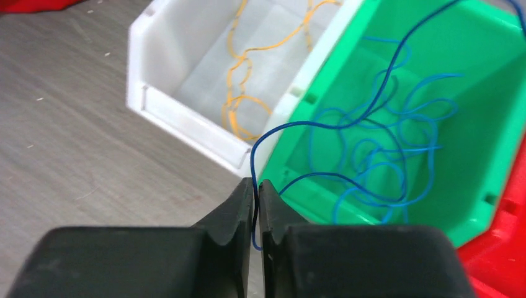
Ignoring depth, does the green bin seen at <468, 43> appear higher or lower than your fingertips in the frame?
Higher
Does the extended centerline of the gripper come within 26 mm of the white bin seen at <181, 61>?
No
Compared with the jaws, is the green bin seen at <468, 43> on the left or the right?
Right
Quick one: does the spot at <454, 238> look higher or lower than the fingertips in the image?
Lower
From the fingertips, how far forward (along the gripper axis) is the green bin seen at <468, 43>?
103 mm
